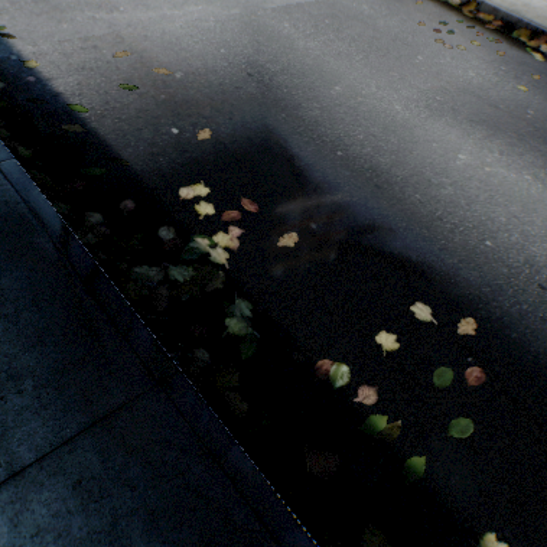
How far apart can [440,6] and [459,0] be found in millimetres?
416

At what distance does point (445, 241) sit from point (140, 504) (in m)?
2.87

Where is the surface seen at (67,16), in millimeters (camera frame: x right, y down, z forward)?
(-2195, -2721, 4656)

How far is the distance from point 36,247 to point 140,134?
156 cm

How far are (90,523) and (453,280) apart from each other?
2.76 m

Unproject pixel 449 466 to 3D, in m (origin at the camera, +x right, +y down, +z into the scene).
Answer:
(0.90, 1.00, 2.50)

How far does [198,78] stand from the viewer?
4435 mm

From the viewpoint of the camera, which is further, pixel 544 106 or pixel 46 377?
pixel 544 106

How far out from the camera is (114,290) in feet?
7.99

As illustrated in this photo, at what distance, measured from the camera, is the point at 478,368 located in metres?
2.96

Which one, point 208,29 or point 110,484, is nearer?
point 110,484

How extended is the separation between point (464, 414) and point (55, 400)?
2.18 metres

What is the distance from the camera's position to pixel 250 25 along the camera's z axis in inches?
216

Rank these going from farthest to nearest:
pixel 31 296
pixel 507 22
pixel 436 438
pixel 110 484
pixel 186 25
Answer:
pixel 507 22
pixel 186 25
pixel 436 438
pixel 31 296
pixel 110 484

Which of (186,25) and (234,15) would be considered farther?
(234,15)

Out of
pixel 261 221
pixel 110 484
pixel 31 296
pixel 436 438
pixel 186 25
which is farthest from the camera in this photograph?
pixel 186 25

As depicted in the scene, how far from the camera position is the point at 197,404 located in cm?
215

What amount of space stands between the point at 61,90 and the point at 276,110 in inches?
76.3

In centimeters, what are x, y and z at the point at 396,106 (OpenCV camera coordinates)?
(127, -177, 496)

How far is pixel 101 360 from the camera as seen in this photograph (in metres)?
2.17

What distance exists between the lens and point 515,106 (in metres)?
5.61

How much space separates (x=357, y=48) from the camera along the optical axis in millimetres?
5723

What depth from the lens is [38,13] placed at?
4562 millimetres
